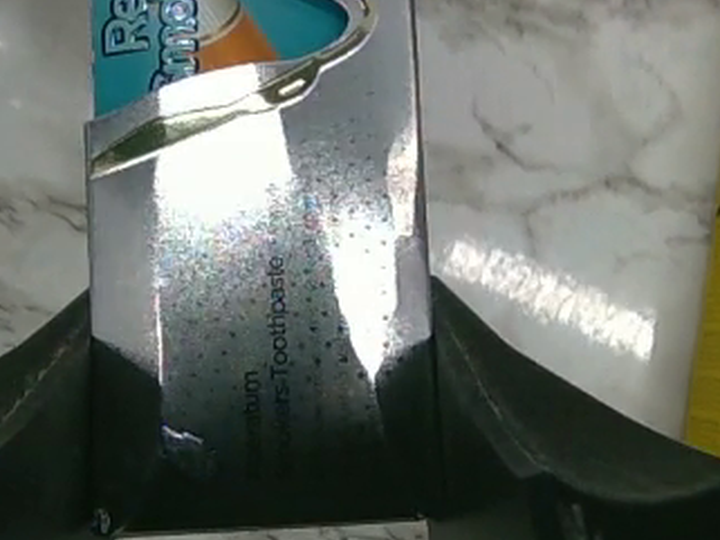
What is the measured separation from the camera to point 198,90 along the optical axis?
0.407 feet

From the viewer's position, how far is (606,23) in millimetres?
298

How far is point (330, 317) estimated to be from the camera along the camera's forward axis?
0.123 m

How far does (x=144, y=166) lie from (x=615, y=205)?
20.6 cm

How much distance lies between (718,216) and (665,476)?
238mm

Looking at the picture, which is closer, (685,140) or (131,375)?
(131,375)

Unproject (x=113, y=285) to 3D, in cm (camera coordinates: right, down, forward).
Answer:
(-3.4, 0.2, 12.2)

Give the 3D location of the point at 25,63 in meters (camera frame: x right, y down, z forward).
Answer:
(-0.112, -0.069, 0.283)

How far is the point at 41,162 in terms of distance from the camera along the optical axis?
0.923ft

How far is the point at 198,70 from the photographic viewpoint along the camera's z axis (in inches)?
4.89

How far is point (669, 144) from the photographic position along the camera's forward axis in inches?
11.67

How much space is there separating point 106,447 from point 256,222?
3.6 centimetres

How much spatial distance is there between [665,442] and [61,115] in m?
0.246

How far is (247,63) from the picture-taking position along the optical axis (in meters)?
0.124

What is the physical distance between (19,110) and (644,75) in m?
0.210

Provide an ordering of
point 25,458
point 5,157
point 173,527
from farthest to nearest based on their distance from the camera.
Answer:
point 5,157
point 173,527
point 25,458

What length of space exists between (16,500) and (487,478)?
0.141 ft

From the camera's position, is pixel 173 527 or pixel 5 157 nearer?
pixel 173 527

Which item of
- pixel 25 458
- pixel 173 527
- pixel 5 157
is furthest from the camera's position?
pixel 5 157

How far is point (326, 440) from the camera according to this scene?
0.399 feet

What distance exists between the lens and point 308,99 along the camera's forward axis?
0.125 meters

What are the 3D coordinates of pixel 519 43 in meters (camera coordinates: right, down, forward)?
(0.054, -0.077, 0.295)

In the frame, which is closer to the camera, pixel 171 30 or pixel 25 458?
pixel 25 458
